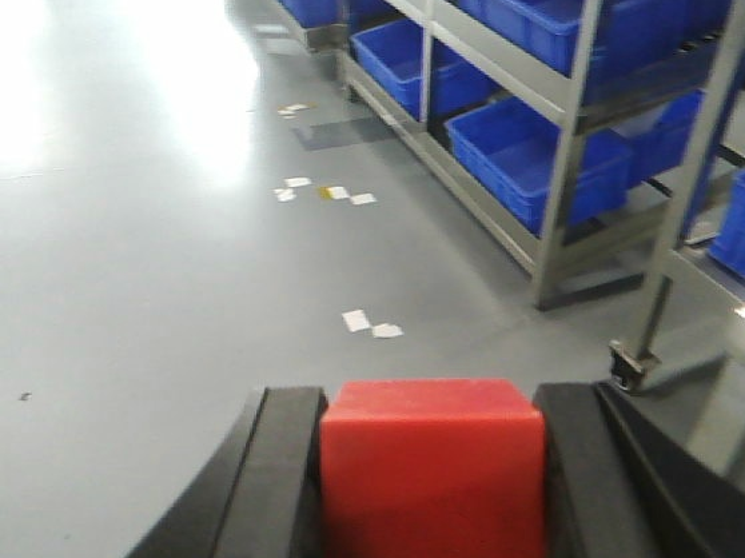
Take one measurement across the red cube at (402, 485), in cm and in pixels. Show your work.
True span ≈ 3.2 cm
Opposite edges: (322, 485), (542, 485)
Span in the image = 542 − 322 = 220 px
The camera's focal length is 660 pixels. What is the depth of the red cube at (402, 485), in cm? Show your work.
Distance = focal length × true span / span in the image = 660 × 3.2 / 220 = 9.6 cm
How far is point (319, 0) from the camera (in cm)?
243.1
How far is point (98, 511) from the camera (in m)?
1.14
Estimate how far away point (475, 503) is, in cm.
9.8
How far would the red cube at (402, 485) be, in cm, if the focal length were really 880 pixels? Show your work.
Distance = focal length × true span / span in the image = 880 × 3.2 / 220 = 12.8 cm
